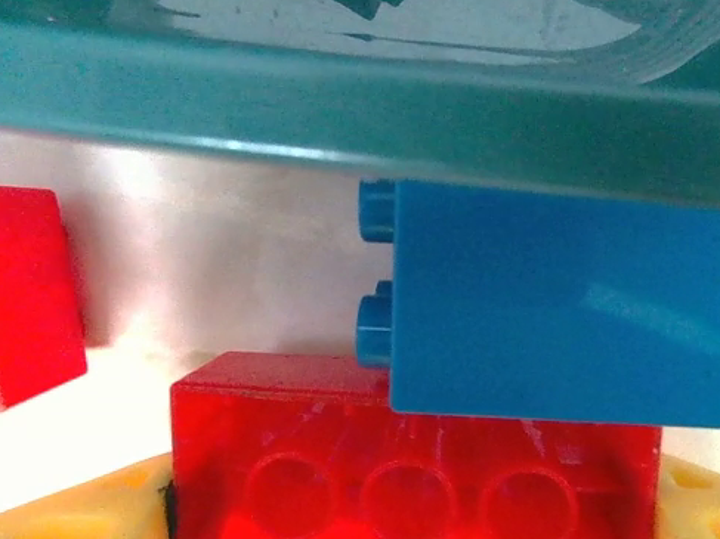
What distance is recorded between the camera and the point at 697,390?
6.2 cm

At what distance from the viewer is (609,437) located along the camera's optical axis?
0.231ft

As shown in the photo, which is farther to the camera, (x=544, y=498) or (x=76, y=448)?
(x=76, y=448)

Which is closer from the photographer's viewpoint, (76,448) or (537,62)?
(537,62)

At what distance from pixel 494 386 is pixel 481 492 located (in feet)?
0.055

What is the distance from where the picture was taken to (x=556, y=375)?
0.064 meters

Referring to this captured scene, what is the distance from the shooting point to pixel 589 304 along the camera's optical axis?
0.063 metres

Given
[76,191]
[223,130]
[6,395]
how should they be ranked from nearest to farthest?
[223,130] < [6,395] < [76,191]

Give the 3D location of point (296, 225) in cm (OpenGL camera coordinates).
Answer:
(-1.0, 0.7, -9.8)

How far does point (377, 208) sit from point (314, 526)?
42 millimetres

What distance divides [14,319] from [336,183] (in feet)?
0.168

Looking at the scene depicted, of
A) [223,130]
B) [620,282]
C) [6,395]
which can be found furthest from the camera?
[6,395]

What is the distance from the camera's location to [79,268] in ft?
0.342

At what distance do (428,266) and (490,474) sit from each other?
29mm

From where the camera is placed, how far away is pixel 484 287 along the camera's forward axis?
6.4cm

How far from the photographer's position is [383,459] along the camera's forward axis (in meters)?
0.074

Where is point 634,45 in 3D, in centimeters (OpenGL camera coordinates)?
(4.1, 3.3, -8.3)

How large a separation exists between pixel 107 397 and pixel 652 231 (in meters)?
0.093

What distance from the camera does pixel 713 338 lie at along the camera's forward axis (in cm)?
6.1

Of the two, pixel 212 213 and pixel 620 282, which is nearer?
pixel 620 282

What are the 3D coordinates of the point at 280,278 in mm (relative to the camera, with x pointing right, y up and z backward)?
(-13, -1, -100)

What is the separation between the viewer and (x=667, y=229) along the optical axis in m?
0.060

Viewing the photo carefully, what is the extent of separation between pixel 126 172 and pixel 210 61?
0.076m
